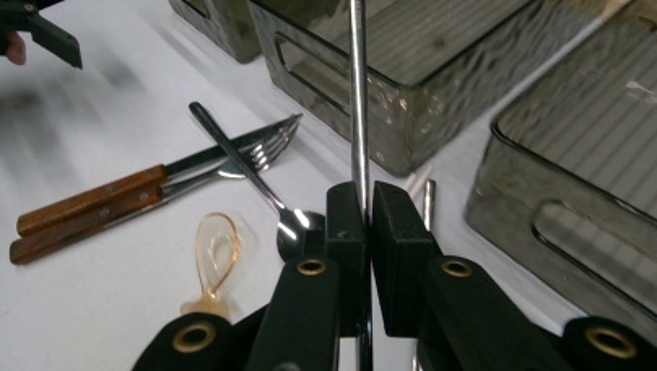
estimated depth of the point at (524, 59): 238 mm.
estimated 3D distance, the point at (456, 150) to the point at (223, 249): 164 mm.
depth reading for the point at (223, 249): 215 mm.
